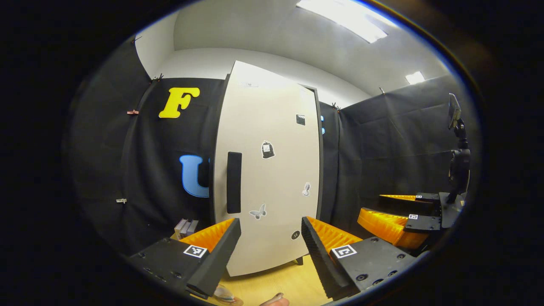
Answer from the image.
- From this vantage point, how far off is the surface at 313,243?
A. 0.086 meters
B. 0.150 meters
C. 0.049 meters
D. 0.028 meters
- A
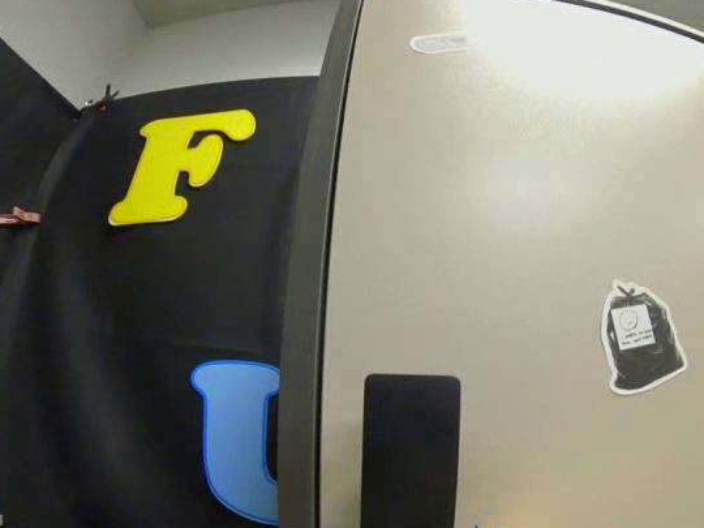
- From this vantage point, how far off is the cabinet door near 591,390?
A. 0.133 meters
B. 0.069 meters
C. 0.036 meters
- A
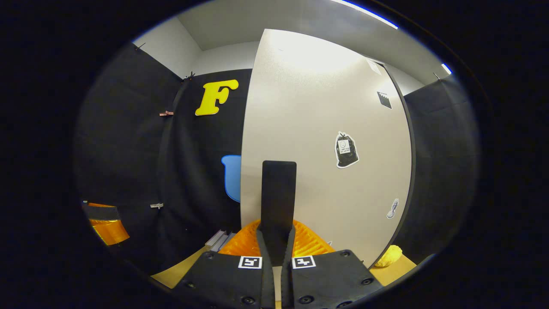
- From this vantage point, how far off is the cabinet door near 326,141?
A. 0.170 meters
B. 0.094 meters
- A
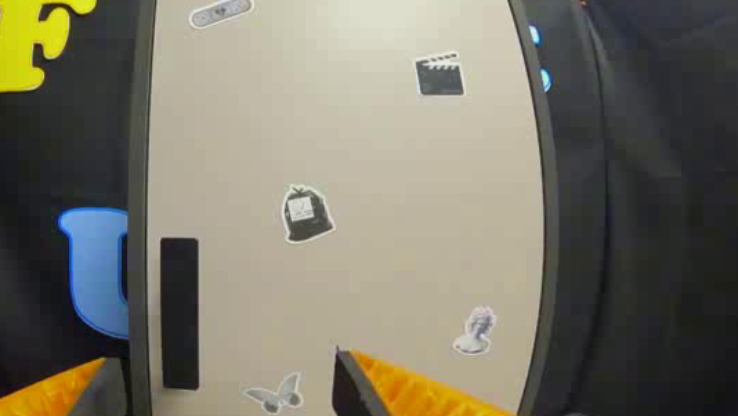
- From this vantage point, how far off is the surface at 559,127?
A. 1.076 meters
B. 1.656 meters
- A
